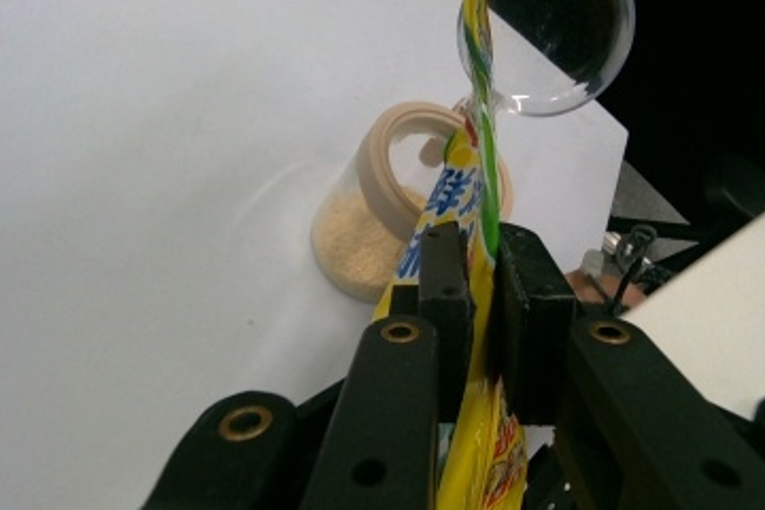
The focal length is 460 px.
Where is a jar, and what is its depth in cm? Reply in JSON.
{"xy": [370, 207], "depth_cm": 21.3}
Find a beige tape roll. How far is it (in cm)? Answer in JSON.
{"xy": [430, 120], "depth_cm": 23.6}
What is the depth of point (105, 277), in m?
0.22
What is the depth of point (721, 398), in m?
0.12
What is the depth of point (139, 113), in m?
0.26
